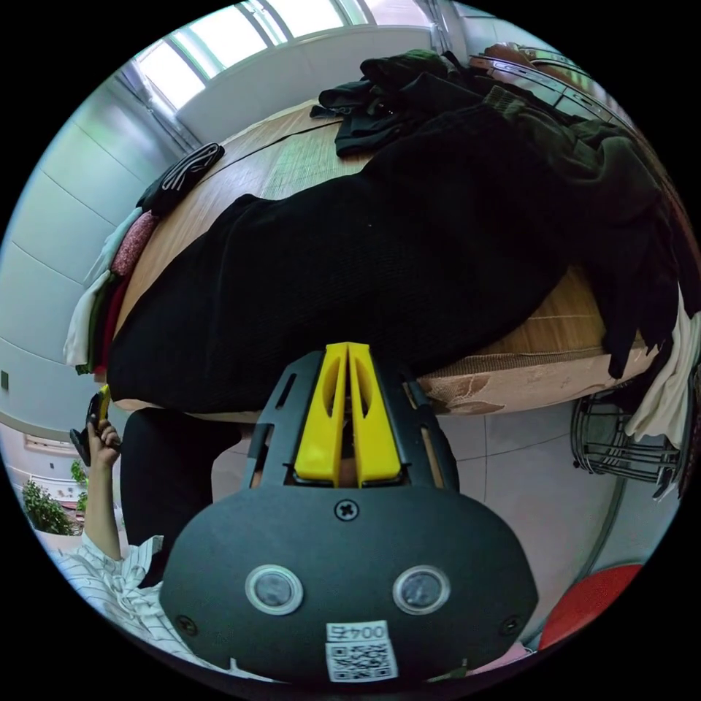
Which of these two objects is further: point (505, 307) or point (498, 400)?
point (498, 400)

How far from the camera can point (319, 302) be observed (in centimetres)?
31.1

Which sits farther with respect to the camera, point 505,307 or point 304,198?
point 304,198

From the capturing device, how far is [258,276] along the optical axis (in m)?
0.356

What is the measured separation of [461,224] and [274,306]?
351 mm

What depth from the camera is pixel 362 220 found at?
33.5 centimetres

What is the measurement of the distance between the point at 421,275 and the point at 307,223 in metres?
0.254

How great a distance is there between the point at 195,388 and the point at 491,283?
589 millimetres

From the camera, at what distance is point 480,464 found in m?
1.021

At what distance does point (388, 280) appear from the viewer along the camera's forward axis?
0.293 m

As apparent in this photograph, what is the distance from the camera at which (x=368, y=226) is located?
328mm

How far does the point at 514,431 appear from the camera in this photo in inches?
40.09

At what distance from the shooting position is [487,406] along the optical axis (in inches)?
13.95

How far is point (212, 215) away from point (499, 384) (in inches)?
42.84

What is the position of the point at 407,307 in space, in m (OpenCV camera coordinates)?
(0.080, -0.068, 0.279)

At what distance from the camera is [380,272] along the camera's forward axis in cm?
29.9

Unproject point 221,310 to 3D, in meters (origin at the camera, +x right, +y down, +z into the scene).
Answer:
(-0.270, -0.094, 0.368)

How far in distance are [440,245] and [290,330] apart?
0.919ft

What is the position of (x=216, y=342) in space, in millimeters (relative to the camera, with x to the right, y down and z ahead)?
(-273, -26, 359)

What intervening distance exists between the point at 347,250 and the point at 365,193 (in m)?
0.172

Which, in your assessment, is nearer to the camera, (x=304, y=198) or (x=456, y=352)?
(x=456, y=352)
